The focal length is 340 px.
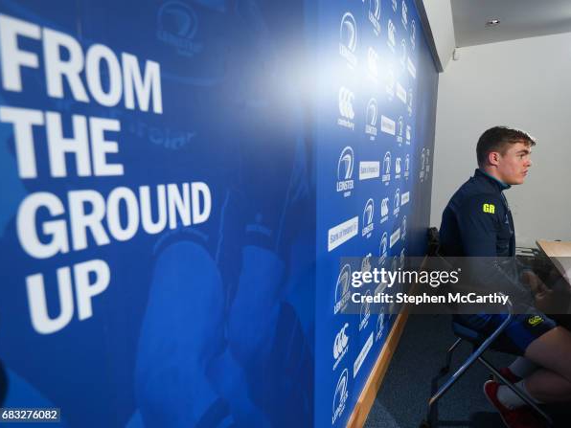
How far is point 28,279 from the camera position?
1.32 feet

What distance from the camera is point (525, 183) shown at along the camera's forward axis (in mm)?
4170

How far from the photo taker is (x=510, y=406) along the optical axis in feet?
5.44

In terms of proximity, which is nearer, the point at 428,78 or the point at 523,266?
the point at 523,266

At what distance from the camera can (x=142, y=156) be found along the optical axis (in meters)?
0.54

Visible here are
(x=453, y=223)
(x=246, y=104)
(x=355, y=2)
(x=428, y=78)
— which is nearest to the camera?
(x=246, y=104)

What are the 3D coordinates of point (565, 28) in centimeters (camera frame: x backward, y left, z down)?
(-366, -304, -202)

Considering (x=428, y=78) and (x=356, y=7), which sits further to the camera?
(x=428, y=78)

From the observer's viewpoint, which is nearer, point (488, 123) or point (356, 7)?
point (356, 7)

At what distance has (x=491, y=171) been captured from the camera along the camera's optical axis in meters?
1.77

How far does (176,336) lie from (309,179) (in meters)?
0.58

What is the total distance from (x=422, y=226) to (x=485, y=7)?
224 cm

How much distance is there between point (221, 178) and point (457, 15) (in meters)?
3.73

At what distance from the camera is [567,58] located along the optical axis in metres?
3.82

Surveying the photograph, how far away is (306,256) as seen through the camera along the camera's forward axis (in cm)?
106

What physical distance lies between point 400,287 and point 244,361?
221 cm

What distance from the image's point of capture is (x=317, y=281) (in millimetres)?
1102

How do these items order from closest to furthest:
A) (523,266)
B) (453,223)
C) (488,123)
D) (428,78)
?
(453,223) → (523,266) → (428,78) → (488,123)

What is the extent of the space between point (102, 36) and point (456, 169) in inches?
186

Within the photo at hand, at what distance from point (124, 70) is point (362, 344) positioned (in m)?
1.66

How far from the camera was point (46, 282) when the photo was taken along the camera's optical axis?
0.42m

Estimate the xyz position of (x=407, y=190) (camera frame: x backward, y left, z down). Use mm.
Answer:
(-2764, -1000, -196)

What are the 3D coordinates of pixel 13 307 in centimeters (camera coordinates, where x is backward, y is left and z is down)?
(-39, 31, 11)
